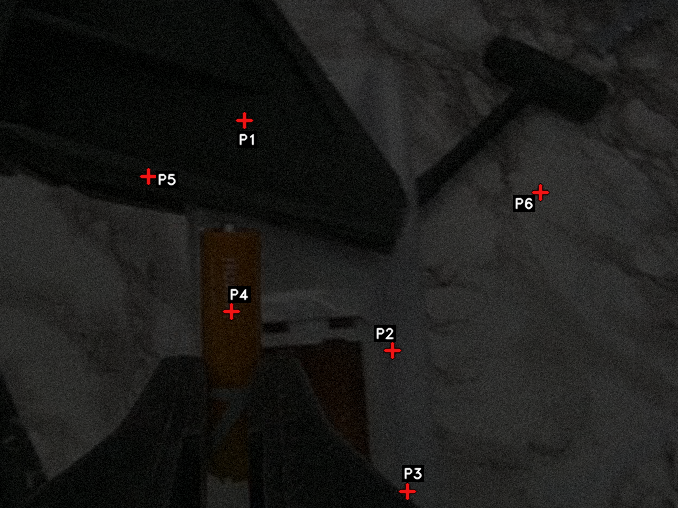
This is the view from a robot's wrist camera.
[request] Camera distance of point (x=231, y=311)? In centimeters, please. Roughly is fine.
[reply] 14cm
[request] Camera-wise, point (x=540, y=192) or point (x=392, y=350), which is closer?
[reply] point (x=392, y=350)
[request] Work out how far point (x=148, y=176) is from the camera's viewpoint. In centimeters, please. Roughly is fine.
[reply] 16cm
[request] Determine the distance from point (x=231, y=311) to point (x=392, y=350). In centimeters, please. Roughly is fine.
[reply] 5cm
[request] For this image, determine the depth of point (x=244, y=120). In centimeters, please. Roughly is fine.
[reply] 16cm
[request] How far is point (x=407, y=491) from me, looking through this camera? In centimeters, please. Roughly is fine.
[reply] 17cm
